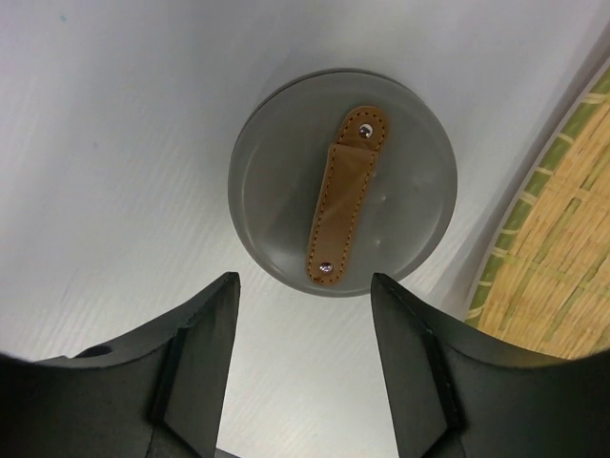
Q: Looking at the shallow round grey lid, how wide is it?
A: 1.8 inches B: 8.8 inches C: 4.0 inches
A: C
